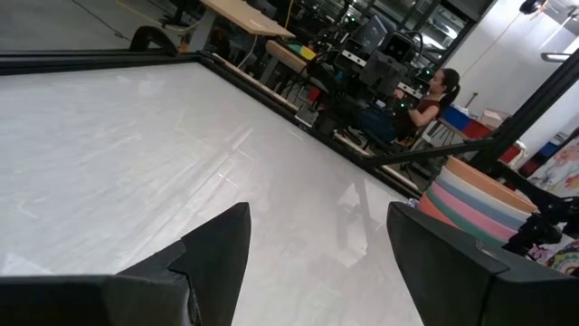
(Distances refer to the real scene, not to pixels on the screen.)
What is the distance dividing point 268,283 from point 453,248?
260 millimetres

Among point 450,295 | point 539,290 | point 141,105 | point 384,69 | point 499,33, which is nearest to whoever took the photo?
point 539,290

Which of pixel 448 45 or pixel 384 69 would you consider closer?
pixel 384 69

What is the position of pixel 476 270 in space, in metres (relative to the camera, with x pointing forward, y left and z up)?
(0.062, -0.039, -0.022)

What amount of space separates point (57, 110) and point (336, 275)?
38.5cm

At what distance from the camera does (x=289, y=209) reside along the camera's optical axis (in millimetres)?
434

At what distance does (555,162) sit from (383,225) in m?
3.720

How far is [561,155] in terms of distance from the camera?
3.152 meters

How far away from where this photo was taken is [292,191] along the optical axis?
19.09 inches

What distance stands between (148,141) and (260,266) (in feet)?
0.707

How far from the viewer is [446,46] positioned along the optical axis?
5.018 m

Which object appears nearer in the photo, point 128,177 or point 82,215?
point 82,215

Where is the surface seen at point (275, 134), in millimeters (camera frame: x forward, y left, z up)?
(661, 38, 70)

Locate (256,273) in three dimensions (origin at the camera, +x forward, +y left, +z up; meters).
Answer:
(0.300, 0.037, -0.111)

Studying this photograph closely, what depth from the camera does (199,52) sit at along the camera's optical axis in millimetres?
767

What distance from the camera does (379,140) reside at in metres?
2.575

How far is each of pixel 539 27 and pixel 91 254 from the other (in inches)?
253.15

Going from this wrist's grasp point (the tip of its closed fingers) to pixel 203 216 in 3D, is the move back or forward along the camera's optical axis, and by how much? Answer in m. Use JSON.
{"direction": "forward", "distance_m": 0.219}

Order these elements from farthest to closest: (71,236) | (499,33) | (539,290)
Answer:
(499,33) → (71,236) → (539,290)

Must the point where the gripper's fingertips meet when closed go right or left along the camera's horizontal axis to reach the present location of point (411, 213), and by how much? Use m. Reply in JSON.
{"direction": "right", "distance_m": 0.028}

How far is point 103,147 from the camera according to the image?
12.80 inches

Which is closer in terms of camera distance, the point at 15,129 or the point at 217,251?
the point at 217,251

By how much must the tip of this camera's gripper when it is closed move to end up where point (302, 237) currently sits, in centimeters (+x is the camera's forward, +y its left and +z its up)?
(28.5, -0.4, -7.8)

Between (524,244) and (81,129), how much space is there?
1.017 metres

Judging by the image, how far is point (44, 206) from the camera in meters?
0.237

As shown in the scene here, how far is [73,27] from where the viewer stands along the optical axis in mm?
2516

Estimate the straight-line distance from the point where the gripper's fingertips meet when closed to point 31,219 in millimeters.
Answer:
241
